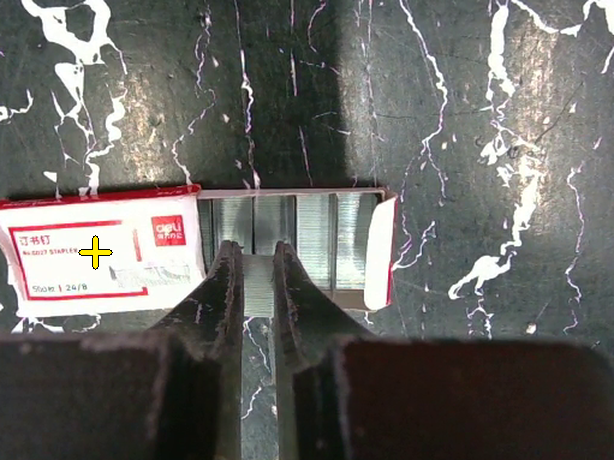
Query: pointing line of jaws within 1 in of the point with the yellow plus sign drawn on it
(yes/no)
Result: no
